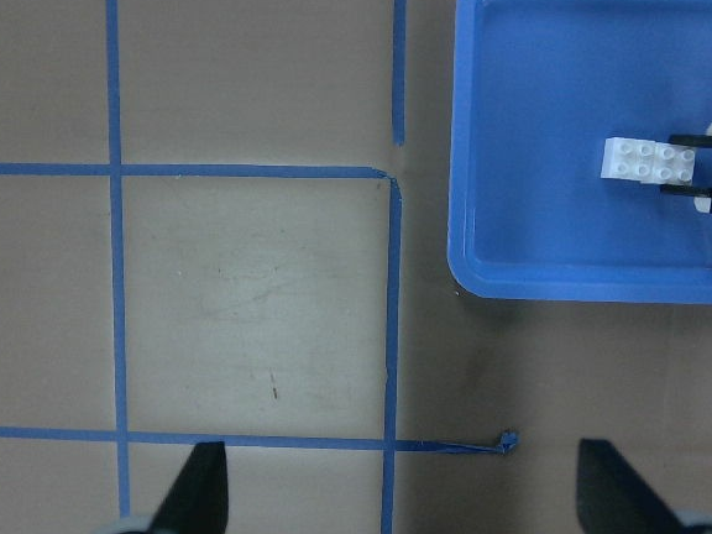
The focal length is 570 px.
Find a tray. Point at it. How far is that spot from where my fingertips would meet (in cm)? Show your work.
Where the fingertips would meet: at (404, 446), depth ≈ 16.0 cm
Tray: at (584, 50), depth ≈ 46.5 cm
Ahead = object depth - fingertip depth = 46.5 - 16.0 = 30.5 cm
Right of the fingertips ≈ 16.9 cm
Down from the fingertips ≈ -21.2 cm
Distance = √(ahead² + right² + down²) = √(30.5² + 16.9² + (-21.2)²) = 40.8 cm
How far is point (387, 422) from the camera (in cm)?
50.6
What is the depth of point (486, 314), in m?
0.49
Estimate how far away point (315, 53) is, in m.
0.47
